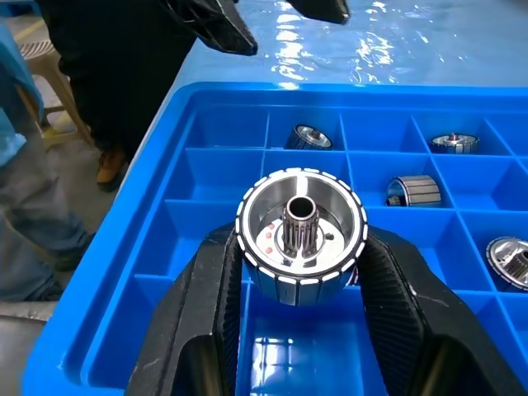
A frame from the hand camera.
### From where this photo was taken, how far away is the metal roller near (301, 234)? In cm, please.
8.0 cm

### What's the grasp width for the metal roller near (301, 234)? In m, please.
0.033 m

